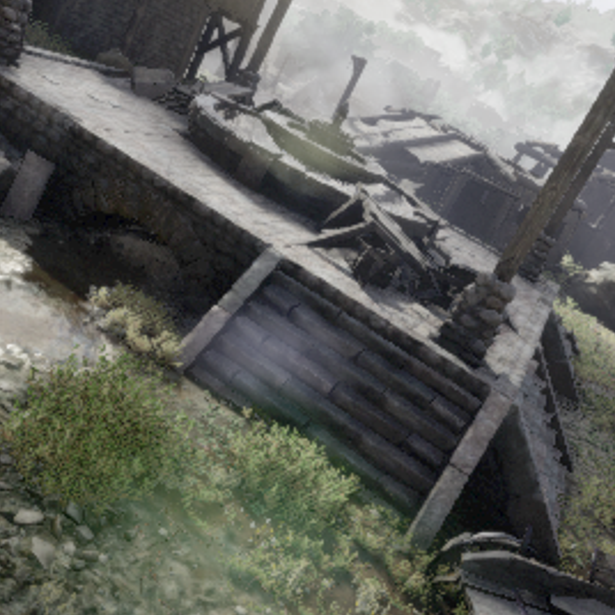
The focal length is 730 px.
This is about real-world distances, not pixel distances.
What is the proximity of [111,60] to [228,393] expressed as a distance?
62.7 feet

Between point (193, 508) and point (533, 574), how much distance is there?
138 inches

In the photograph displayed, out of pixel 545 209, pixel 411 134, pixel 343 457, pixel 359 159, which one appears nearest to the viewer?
pixel 343 457

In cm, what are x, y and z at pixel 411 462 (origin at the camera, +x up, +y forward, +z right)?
(-188, 947, 129)

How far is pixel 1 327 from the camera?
8533 millimetres

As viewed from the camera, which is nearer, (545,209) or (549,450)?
(545,209)

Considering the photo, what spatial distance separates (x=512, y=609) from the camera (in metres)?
7.51

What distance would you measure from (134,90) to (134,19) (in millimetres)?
13018

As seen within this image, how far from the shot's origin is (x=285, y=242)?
38.2 ft

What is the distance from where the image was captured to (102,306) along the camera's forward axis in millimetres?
10056

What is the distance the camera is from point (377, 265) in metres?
11.4

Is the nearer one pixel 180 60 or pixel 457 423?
pixel 457 423

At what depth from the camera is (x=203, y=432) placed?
8.60 m

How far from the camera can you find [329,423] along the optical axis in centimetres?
962

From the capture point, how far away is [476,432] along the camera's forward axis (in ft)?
31.2

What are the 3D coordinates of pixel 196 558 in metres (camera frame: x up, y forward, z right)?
(-2.22, 6.87, -1.01)

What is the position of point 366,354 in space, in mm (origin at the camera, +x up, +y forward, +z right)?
(-576, 10050, 777)

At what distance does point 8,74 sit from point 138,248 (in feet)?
12.3

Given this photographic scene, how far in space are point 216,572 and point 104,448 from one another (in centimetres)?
155

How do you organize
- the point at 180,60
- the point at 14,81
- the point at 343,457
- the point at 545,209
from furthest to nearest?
the point at 180,60
the point at 14,81
the point at 545,209
the point at 343,457

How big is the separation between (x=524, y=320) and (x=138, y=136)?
8.40 meters

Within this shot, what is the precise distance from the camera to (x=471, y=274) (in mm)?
13544

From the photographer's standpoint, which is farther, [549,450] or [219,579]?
[549,450]
